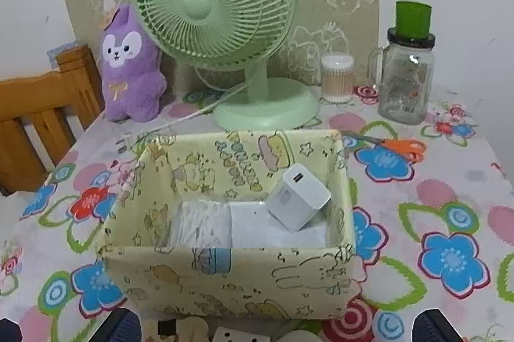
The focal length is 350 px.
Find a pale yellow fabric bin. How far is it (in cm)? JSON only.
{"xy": [279, 283], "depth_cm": 24.6}
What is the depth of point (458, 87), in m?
0.585
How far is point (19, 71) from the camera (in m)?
0.614
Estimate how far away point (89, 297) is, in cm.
32.8
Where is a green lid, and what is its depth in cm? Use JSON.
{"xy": [412, 16], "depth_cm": 38.9}
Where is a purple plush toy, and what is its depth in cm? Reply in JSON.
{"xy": [132, 77], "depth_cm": 53.0}
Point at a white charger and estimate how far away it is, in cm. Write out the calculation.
Position in the image: (295, 199)
Edge pixels: (279, 181), (314, 215)
Size in pixels = sqrt((314 - 279)^2 + (215 - 181)^2) = 49 px
Real size ≈ 4.5 cm
Distance = focal length * real size / size in pixels = 350 * 4.5 / 49 = 32.1 cm
